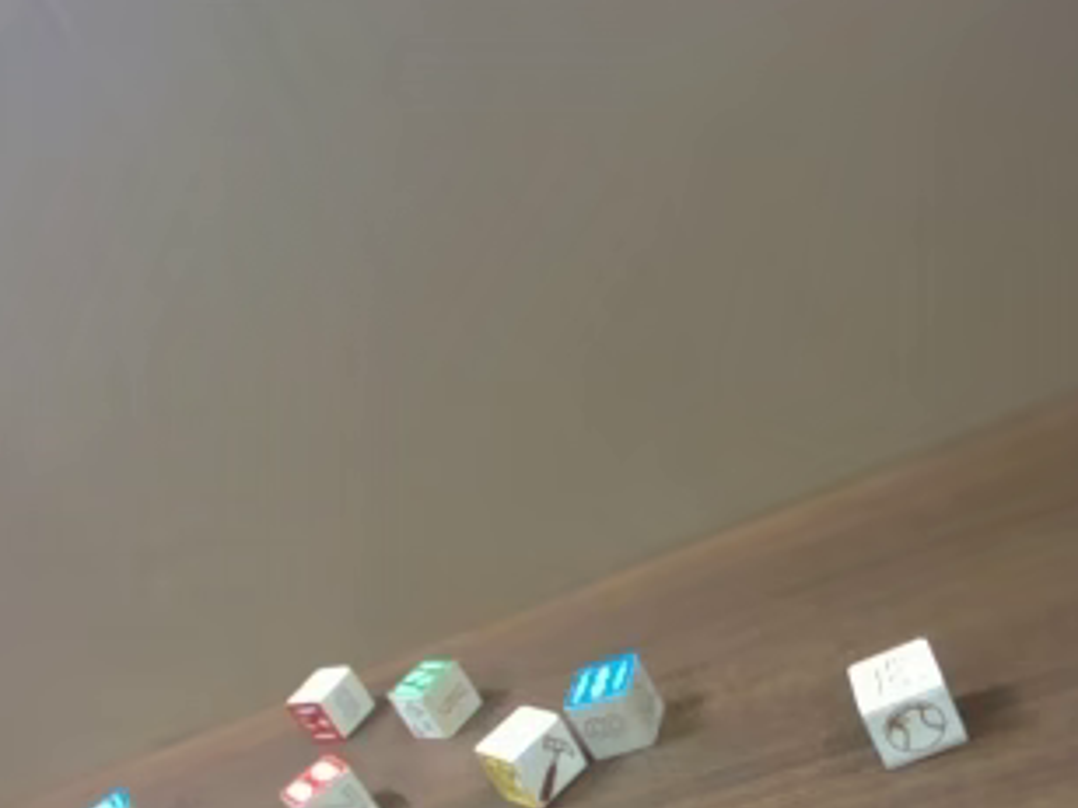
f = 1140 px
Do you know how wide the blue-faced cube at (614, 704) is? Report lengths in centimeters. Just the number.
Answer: 3.5
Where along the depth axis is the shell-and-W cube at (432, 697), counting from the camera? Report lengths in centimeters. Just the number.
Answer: 56.9
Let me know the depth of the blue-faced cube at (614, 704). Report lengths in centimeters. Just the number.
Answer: 47.4
